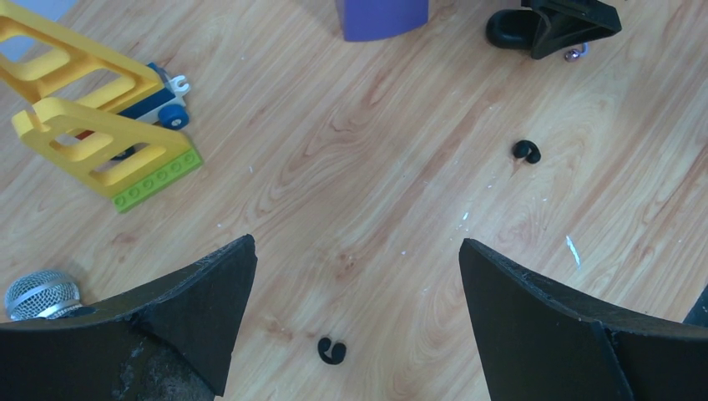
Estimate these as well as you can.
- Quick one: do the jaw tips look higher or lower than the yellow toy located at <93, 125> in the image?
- Lower
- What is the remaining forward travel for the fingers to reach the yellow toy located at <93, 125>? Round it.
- 13 cm
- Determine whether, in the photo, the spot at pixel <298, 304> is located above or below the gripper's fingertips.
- Below
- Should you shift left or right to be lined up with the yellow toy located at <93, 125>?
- Left
